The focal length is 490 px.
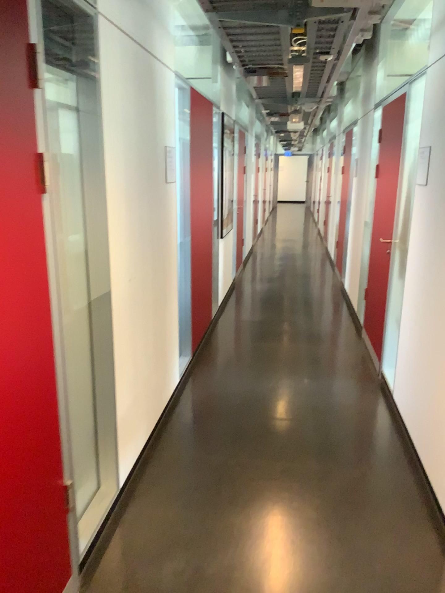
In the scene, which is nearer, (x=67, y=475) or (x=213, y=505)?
(x=67, y=475)

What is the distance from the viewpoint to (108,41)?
1934 millimetres

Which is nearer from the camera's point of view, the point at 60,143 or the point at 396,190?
the point at 60,143

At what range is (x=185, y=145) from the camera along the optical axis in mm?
3502

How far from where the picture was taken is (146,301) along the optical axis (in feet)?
8.68

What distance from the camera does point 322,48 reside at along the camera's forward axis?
3.26 meters

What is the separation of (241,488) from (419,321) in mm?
1391

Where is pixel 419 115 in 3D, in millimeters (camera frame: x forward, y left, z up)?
(3240, -1302, 1146)

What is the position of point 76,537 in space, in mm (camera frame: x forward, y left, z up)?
(1846, 544, -928)

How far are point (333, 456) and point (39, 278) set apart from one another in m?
2.00

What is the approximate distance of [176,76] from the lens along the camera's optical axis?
3.22m

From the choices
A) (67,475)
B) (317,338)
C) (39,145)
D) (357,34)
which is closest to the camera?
(39,145)

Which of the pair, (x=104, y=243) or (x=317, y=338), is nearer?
(x=104, y=243)

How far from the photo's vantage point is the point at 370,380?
3.77 metres

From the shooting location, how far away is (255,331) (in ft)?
16.0

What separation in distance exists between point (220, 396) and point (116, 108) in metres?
2.13

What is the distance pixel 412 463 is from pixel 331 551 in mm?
864

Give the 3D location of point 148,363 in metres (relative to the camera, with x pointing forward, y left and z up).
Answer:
(2.74, 0.41, -0.41)

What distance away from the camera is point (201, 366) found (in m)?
4.00

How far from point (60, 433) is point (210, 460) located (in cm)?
127

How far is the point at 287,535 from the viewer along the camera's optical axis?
218 centimetres

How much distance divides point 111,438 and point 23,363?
100 cm

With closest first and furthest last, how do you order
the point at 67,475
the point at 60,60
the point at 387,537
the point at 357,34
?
1. the point at 67,475
2. the point at 60,60
3. the point at 387,537
4. the point at 357,34
